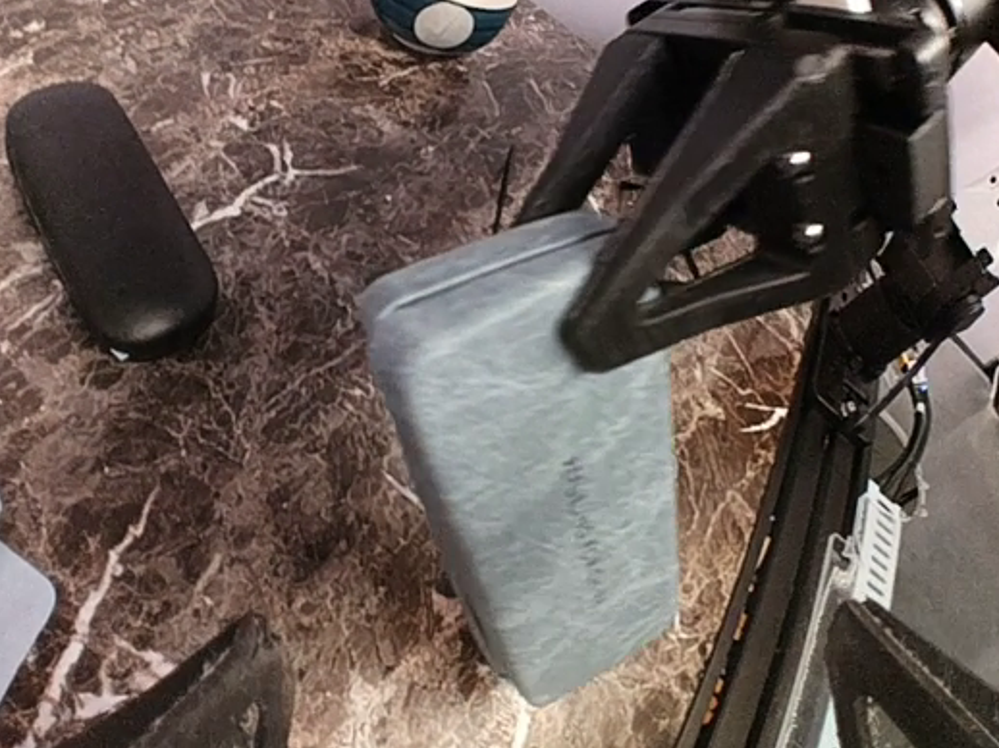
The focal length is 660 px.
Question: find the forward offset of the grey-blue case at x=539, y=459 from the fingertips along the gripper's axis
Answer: Along where the gripper points, the separation between its tips and the grey-blue case at x=539, y=459 is 5.9 cm.

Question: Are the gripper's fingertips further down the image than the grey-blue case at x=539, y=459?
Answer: Yes.

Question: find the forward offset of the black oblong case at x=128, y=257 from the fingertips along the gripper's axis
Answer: Along where the gripper points, the separation between its tips and the black oblong case at x=128, y=257 is 15.5 cm.

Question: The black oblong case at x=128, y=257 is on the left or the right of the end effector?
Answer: To bring the tool in line with the black oblong case at x=128, y=257, nudge it left.

